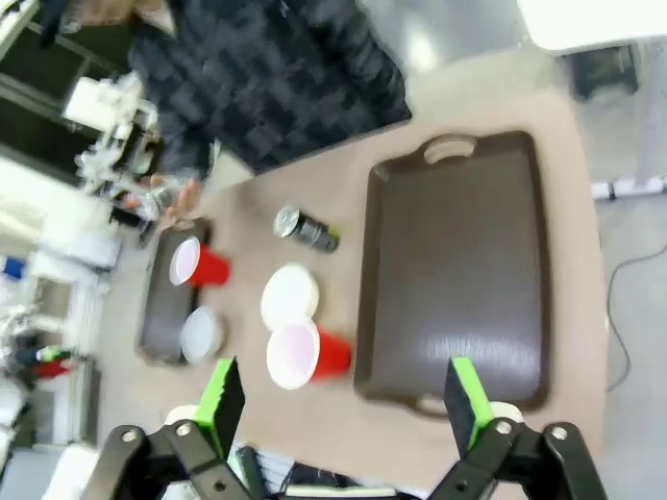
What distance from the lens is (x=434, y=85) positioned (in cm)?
176.2

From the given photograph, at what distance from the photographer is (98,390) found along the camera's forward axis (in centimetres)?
343.6

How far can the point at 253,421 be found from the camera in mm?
679

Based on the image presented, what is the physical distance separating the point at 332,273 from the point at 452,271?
0.725ft

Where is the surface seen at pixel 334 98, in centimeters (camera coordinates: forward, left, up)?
(69.6, 0.9, 31.2)

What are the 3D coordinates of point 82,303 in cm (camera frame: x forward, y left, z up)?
(373.0, 301.0, -53.6)

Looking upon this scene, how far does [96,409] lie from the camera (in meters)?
3.37

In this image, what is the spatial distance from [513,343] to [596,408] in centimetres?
14.4

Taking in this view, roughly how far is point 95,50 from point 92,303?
117.33 inches

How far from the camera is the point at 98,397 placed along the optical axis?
3396 millimetres

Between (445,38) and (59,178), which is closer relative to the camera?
(445,38)

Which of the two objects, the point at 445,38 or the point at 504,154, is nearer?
the point at 504,154

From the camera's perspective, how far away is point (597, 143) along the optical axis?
4.136ft

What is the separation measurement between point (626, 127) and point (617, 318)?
790 mm

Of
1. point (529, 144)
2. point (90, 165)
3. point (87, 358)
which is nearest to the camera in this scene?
point (529, 144)

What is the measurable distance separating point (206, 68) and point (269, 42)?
0.14 m

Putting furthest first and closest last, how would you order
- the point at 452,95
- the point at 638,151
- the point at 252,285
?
the point at 452,95
the point at 638,151
the point at 252,285

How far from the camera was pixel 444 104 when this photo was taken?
1696mm

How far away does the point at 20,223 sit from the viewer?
3.17 meters

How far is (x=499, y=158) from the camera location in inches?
20.51

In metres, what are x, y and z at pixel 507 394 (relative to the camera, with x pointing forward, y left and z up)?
(0.434, -0.217, -0.176)

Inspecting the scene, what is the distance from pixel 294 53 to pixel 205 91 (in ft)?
0.66

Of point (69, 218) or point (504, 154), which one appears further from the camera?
point (69, 218)
